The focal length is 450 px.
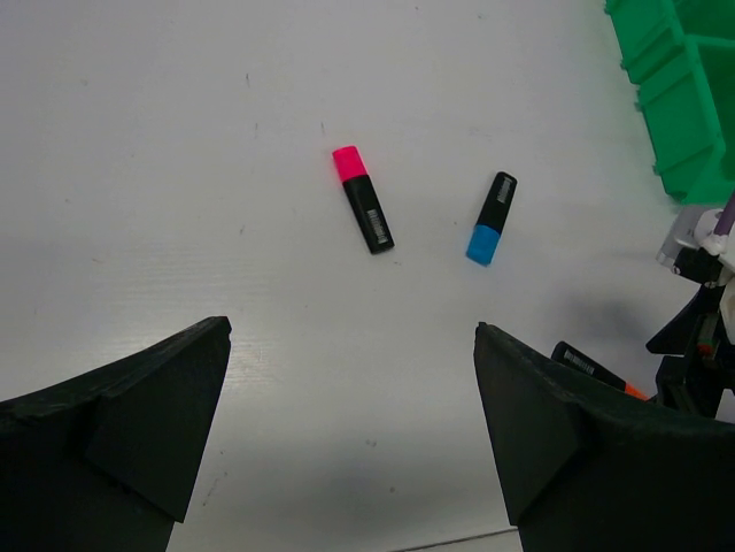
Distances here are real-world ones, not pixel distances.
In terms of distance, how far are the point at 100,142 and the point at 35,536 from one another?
397 millimetres

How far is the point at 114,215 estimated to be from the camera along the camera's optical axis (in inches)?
14.62

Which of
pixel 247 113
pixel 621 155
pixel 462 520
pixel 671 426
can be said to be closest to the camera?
pixel 671 426

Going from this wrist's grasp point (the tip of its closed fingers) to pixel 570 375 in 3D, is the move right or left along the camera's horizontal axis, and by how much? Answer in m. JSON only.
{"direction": "right", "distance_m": 0.050}

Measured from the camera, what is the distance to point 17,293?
1.109 feet

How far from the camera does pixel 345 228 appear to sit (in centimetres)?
41.8

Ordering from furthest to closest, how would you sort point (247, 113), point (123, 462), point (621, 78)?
point (621, 78) → point (247, 113) → point (123, 462)

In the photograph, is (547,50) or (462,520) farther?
(547,50)

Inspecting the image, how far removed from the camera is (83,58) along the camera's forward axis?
0.40 meters

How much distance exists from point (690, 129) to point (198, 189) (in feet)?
1.71

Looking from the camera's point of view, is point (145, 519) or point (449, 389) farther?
point (449, 389)

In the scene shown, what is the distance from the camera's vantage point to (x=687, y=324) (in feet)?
1.19

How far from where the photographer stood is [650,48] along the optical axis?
0.53 m

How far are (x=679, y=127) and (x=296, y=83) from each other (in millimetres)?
428

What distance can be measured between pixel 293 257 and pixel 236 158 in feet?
0.35

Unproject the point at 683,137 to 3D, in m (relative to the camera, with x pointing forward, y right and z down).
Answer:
(0.500, 0.354, -0.160)

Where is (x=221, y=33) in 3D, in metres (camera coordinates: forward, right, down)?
(0.445, -0.146, -0.245)

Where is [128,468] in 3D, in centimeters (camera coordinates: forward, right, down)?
(8.9, -4.8, 3.8)

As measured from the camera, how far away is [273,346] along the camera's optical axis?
373 millimetres

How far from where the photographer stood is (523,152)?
49.5 centimetres

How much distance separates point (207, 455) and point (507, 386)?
11.59 inches

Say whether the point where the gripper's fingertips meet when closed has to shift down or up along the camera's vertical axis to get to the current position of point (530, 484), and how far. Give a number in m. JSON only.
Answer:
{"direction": "down", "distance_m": 0.028}

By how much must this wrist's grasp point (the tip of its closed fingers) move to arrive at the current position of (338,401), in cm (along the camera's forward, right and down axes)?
(22.4, -1.8, 8.4)

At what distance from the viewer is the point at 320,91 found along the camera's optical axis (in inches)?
17.85

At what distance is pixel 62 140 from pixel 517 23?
51.5 centimetres

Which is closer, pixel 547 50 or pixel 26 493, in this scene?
pixel 26 493

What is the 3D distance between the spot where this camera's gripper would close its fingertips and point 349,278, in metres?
0.26
